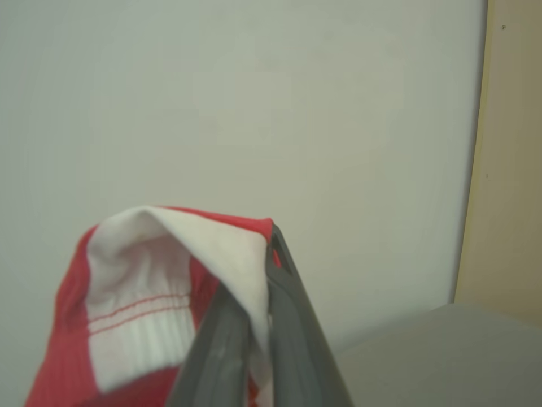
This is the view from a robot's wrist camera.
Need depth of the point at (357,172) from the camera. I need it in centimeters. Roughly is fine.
roughly 65 cm
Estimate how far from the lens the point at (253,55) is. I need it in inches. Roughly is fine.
roughly 20 in
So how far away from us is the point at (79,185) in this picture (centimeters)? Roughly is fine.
roughly 41 cm
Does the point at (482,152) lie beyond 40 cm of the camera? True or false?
true
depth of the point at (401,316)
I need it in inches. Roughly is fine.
roughly 32 in
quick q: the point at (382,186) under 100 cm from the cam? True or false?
true
